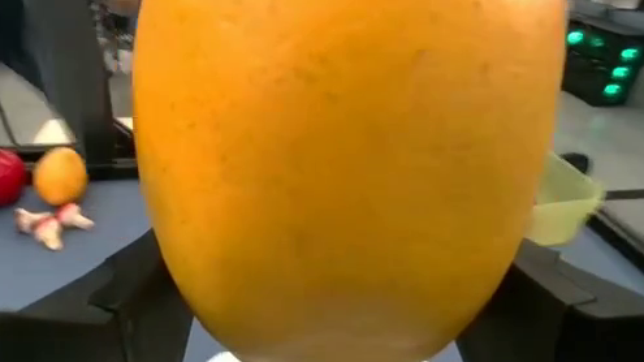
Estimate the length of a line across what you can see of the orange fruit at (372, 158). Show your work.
Real size ≈ 6.3 cm
Opposite edges: (138, 158), (543, 158)
Size in pixels = 543 − 138 = 405 px
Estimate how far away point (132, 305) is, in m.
0.064
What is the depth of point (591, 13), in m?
3.273
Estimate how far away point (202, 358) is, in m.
0.342
